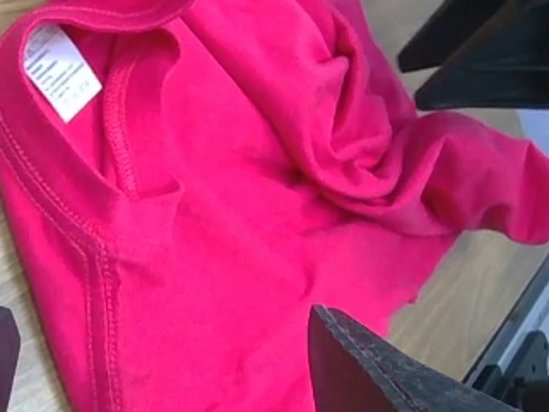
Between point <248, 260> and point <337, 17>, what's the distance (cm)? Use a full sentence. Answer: Between point <248, 260> and point <337, 17>, the distance is 16.3 cm.
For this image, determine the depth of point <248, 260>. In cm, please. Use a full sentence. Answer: In this image, the depth of point <248, 260> is roughly 31.8 cm.
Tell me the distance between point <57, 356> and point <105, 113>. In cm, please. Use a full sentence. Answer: The segment joining point <57, 356> and point <105, 113> has a length of 10.5 cm.
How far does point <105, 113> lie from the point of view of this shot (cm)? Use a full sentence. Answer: The distance between the lens and point <105, 113> is 28.0 cm.
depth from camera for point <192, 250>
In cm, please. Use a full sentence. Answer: In camera coordinates, point <192, 250> has a depth of 29.8 cm.
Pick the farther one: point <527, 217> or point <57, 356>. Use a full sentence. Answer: Comparing how far point <527, 217> and point <57, 356> are from the camera, the farther is point <527, 217>.
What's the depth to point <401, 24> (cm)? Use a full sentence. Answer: The camera depth at point <401, 24> is 56.0 cm.
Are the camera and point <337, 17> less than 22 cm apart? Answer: no
